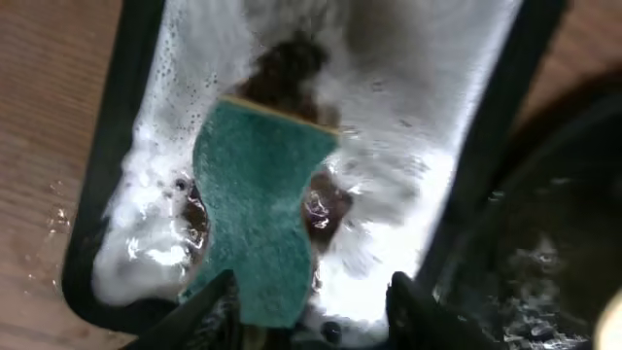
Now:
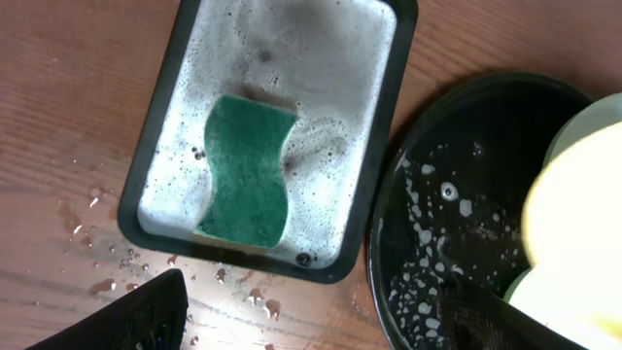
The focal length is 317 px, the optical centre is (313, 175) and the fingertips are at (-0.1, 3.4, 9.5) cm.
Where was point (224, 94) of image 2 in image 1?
[224, 97]
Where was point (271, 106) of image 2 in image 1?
[298, 121]
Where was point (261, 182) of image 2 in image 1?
[273, 237]
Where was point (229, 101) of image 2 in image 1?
[232, 110]
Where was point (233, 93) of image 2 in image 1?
[239, 95]
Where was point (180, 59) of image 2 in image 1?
[154, 33]
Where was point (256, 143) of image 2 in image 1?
[268, 181]
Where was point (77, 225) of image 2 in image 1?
[34, 261]
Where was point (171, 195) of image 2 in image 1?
[148, 244]
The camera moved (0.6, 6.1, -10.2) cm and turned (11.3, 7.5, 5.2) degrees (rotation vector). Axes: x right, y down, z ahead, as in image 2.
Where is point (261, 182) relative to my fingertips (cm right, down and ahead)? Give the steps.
Same point in image 1: (273, 237)
Lens distortion: small
Without the rotation = (273, 237) rotated by (-11.3, -7.5, -5.2) degrees = (235, 314)
Shift in y = 314 - 182 = 132 px
Pixels from centre = 314 - 175 = 139 px
Depth = (focal length · move down - pixels from centre · move ahead) / shift = (317 · 6.1 - 139 · (-10.2)) / 132 = (1933.7 - (-1417.8)) / 132 = 3351.5 / 132 = 25.4 cm
Right of the camera = (x - centre x) · depth / focal length = (261 - 313) · 25.4 / 317 = -4.2 cm
Down from the camera = (y - centre y) · depth / focal length = (182 - 175) · 25.4 / 317 = 0.6 cm
Offset = (right, down, depth) - fingertips = (-4.2, 0.6, 25.4) - (-0.1, 3.4, 9.5) = (-4.1, -2.8, 15.9) cm
Would closing now pinch that exact spot? no
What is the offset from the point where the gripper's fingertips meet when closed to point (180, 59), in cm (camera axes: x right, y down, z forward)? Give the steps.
Same point in image 1: (154, 33)
Lens distortion: small
Without the rotation = (154, 33) rotated by (-11.3, -7.5, -5.2) degrees = (101, 111)
Shift in x = 101 - 180 = -79 px
Pixels from centre = 101 - 313 = -212 px
Depth = (focal length · move right - pixels from centre · move ahead) / shift = (317 · 0.6 - (-212) · (-10.2)) / (-79) = (190.2 - 2162.4) / (-79) = -1972.2 / (-79) = 25.0 cm
Right of the camera ≈ -10.6 cm
Down from the camera ≈ -9.2 cm
Offset = (right, down, depth) - fingertips = (-10.6, -9.2, 25.0) - (-0.1, 3.4, 9.5) = (-10.5, -12.6, 15.5) cm
Would closing now pinch that exact spot? no
